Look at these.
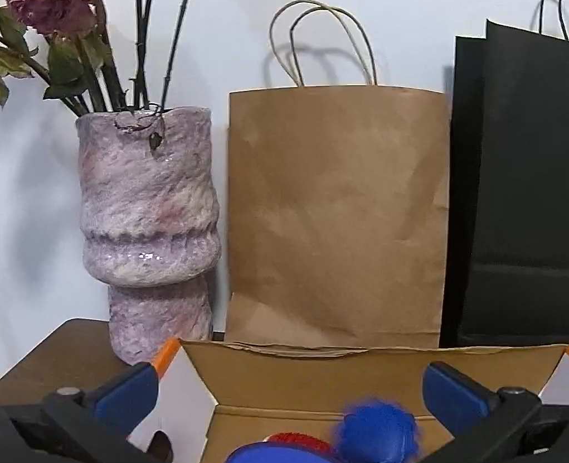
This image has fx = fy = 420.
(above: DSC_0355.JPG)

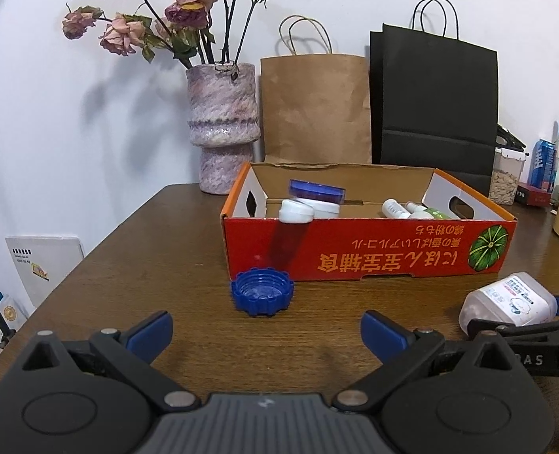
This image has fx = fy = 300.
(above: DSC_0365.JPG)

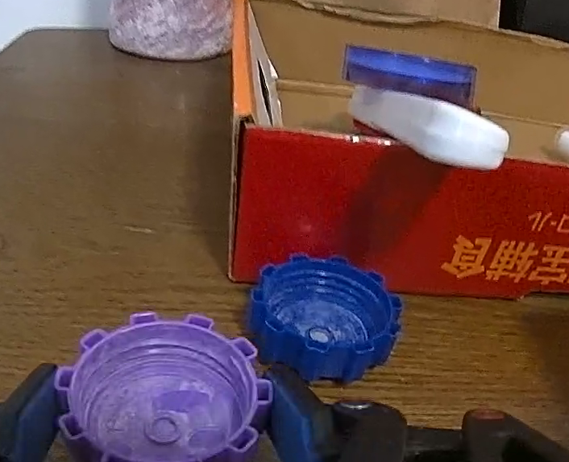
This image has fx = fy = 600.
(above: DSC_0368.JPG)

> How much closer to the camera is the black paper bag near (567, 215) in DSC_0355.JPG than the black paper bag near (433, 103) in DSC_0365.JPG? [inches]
6.1
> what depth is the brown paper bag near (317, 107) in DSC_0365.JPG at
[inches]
19.9
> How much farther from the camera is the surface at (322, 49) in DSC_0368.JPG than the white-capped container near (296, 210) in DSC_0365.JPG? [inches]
8.0
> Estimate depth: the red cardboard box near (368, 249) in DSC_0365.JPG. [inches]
10.5
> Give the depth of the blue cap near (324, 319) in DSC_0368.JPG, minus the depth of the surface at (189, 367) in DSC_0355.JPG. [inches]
-3.5
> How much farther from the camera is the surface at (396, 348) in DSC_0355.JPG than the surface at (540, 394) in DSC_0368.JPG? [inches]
3.2
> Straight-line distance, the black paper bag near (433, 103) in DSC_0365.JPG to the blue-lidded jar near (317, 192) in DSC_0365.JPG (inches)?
13.0
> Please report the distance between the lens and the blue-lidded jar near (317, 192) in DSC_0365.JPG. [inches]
12.3
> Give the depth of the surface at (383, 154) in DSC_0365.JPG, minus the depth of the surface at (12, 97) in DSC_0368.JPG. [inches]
4.6
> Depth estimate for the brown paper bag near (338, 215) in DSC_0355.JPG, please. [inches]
14.0
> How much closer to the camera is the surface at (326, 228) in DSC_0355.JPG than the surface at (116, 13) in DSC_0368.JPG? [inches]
4.0
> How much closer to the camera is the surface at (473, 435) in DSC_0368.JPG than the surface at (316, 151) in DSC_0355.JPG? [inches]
10.4
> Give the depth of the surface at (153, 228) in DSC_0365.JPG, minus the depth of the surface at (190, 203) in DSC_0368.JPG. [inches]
4.7
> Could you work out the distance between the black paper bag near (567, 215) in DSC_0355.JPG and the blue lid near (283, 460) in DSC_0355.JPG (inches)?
11.4
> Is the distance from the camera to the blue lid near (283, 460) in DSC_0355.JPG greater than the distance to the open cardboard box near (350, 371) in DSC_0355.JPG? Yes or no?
No.
